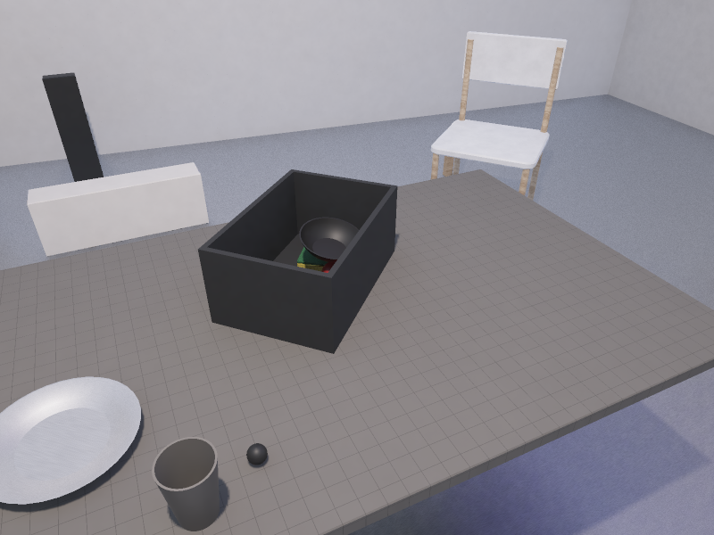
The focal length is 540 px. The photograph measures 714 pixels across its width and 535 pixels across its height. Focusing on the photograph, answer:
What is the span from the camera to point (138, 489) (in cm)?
75.6

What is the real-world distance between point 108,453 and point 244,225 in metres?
0.485

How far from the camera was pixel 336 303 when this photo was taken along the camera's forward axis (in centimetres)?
94.5

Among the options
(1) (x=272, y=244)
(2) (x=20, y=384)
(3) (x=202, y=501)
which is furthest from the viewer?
(1) (x=272, y=244)

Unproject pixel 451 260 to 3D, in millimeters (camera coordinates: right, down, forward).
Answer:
(218, -16, 1247)

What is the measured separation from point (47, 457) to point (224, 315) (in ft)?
1.205

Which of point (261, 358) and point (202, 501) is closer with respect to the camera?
point (202, 501)

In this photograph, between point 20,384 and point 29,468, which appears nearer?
point 29,468

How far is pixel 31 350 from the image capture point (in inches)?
39.08

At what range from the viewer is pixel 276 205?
1200 mm

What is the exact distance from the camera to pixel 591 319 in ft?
3.508

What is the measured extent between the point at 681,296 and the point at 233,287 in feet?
3.026

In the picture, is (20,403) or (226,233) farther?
(226,233)

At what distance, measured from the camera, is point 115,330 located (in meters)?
1.041

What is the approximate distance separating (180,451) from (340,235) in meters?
0.599

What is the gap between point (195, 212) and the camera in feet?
8.558

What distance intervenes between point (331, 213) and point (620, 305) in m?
0.659

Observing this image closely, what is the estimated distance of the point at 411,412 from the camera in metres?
0.872

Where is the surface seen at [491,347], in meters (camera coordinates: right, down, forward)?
(0.250, 0.149, 1.002)

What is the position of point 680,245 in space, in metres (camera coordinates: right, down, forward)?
(1.500, -0.101, 2.494)

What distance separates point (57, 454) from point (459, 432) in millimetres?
607

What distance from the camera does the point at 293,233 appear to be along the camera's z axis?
1.316 meters

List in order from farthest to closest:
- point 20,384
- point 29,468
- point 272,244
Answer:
point 272,244, point 20,384, point 29,468
